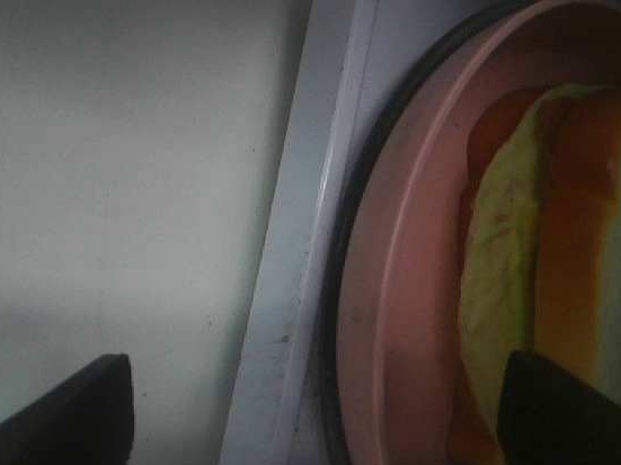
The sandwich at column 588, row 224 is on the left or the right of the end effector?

right

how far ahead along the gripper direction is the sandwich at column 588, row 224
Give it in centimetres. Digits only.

4.9

